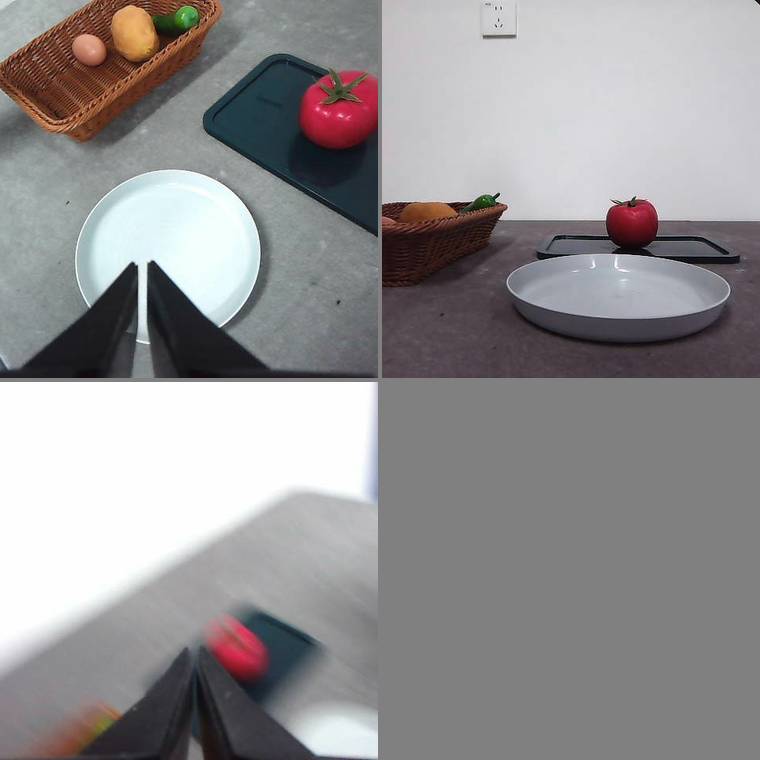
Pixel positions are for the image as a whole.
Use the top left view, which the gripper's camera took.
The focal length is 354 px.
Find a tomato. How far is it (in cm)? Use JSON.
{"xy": [341, 109], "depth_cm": 34.5}
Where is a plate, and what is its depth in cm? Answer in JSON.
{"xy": [168, 250], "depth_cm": 37.1}
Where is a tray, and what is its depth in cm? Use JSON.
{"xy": [292, 141], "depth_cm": 40.9}
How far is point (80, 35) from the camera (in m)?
0.544
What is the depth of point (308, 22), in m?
0.517
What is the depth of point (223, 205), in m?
0.381
